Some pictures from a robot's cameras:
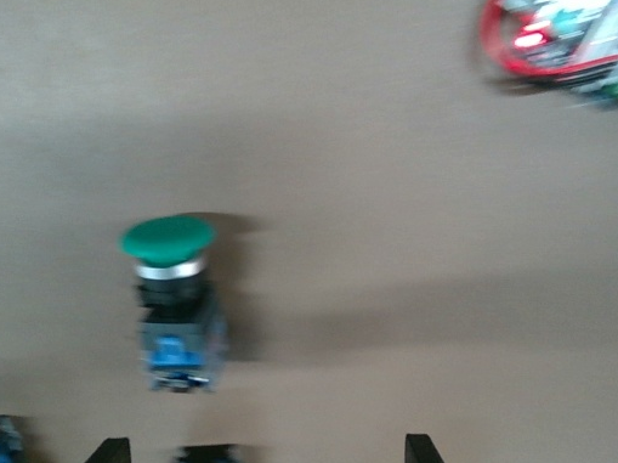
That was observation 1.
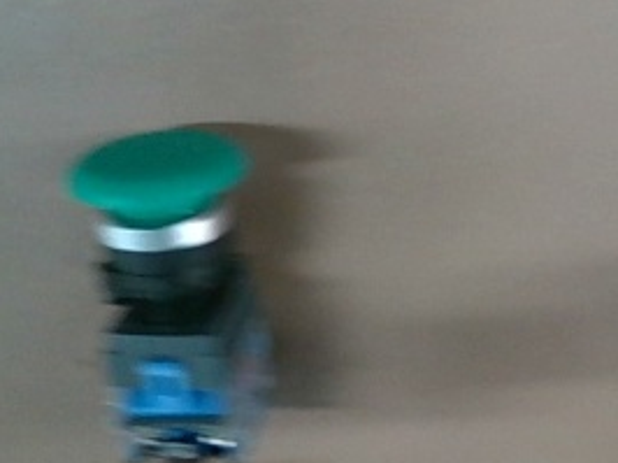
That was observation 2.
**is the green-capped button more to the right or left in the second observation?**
Left.

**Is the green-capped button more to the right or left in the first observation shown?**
Left.

